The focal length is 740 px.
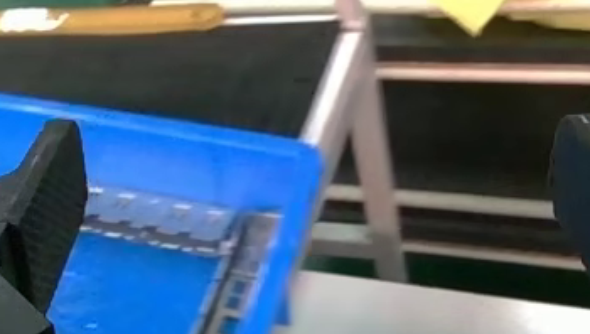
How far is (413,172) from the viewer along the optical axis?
131.8 cm

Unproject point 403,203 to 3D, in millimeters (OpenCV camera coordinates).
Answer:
(185, 60, 1279)

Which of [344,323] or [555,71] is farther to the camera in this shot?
[555,71]

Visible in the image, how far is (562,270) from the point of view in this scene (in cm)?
137.5

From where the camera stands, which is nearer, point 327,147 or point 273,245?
point 273,245

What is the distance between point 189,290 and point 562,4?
2.278ft

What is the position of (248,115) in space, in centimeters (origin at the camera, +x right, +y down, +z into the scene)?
(-3.9, -4.4, 61.4)

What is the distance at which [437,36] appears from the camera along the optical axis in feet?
3.40

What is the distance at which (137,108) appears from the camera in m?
0.64

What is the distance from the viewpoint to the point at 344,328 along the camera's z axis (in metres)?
0.70

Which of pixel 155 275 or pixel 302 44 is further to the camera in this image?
pixel 302 44

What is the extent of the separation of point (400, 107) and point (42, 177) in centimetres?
135.5

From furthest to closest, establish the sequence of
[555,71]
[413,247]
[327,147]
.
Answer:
[413,247], [555,71], [327,147]

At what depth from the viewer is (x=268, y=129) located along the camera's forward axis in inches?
23.50

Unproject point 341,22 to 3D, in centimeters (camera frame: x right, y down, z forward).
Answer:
(4.4, -13.9, 69.9)

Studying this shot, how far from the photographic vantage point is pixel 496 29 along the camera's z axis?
3.322 ft

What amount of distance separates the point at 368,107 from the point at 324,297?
200 millimetres

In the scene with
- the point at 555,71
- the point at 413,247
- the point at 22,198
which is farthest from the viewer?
the point at 413,247

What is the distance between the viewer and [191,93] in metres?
0.65

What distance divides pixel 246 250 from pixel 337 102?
0.20m

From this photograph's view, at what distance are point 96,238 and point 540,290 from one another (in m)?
1.04

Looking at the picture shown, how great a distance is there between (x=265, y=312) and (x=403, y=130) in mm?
1067

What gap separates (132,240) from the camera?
0.50 meters
